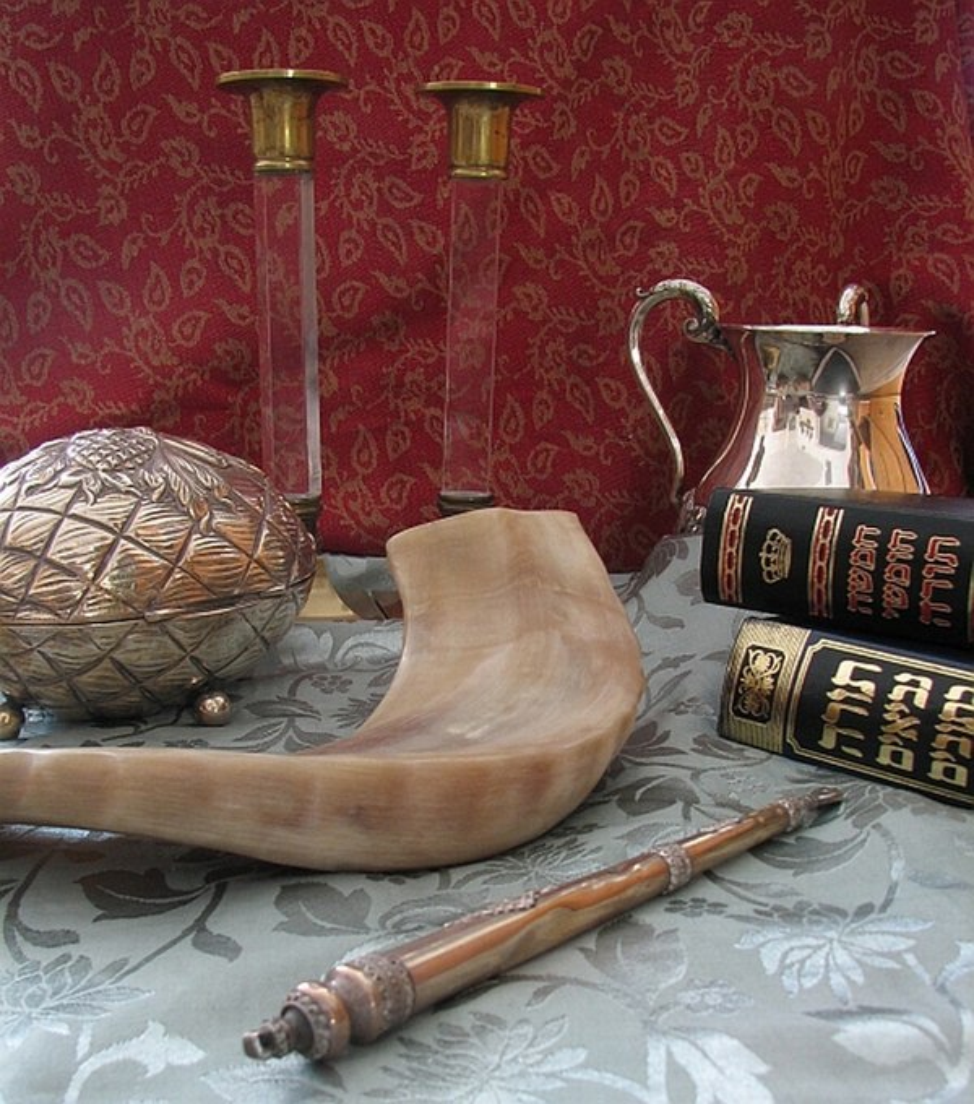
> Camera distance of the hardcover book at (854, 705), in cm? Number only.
73.3
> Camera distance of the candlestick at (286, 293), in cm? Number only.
92.4
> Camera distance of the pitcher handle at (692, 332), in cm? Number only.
96.0
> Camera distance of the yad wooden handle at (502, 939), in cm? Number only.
59.7
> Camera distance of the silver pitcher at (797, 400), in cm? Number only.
90.7
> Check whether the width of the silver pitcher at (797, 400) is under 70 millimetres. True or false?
false
